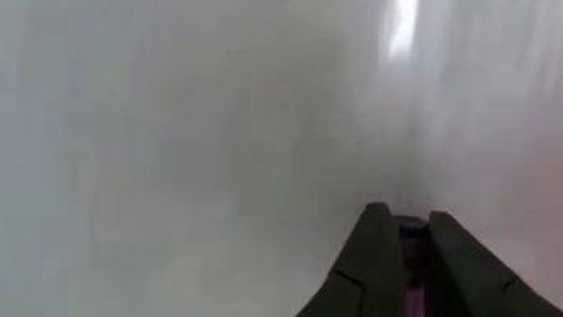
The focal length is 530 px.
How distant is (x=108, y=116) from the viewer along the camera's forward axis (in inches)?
4.57

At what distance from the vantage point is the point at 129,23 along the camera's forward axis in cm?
11.2

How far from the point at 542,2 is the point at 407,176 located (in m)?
0.048

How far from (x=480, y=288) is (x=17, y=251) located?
9.8 cm

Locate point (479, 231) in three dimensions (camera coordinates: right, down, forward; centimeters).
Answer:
(4.6, 1.7, 11.7)

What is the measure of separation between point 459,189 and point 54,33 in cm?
9.1

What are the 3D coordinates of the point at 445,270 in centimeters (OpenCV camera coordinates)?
(2.4, 1.6, 7.5)

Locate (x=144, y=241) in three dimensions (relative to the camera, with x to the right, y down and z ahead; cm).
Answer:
(-2.9, 1.8, 12.1)

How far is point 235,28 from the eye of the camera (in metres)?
0.112

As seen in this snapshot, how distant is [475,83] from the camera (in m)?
0.111

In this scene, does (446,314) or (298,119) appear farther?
(298,119)

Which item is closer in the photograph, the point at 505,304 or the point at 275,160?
the point at 505,304

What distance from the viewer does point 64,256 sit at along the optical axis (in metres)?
0.122

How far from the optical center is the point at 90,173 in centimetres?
11.8

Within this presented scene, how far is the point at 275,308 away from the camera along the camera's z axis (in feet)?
0.407

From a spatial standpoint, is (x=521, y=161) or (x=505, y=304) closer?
(x=505, y=304)

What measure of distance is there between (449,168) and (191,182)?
2.24 inches

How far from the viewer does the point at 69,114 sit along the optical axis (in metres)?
0.116

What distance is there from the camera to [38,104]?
0.116 meters

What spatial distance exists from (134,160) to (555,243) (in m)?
0.097
